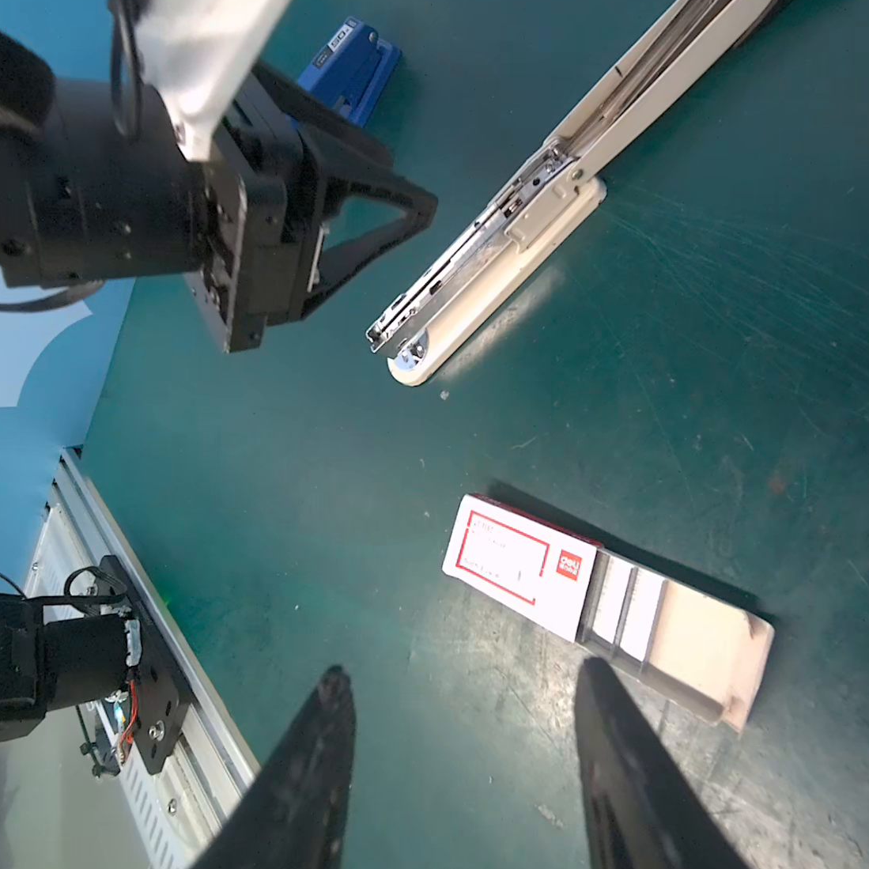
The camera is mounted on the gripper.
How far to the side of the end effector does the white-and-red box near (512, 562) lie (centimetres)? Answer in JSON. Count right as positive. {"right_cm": 3}
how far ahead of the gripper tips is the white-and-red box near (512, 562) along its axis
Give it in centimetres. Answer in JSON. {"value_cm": 12}
